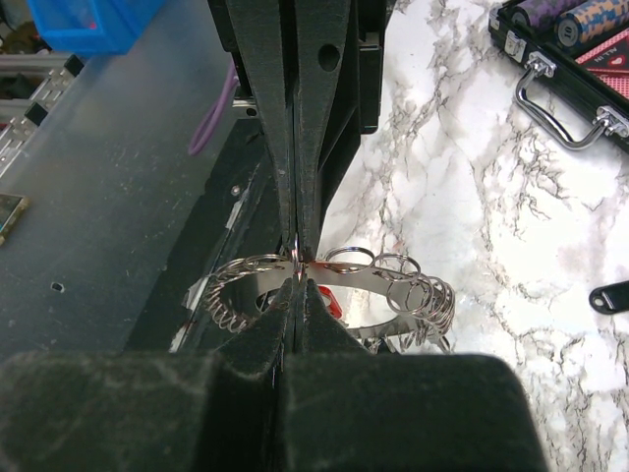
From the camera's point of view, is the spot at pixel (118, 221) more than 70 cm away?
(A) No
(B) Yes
A
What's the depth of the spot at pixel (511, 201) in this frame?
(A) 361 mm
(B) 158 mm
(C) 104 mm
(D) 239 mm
A
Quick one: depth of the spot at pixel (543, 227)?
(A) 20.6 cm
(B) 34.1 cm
B
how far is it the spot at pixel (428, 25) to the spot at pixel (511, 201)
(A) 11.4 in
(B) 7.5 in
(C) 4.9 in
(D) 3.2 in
A
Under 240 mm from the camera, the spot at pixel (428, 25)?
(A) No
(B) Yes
A
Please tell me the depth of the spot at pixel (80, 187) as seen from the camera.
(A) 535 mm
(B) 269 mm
A
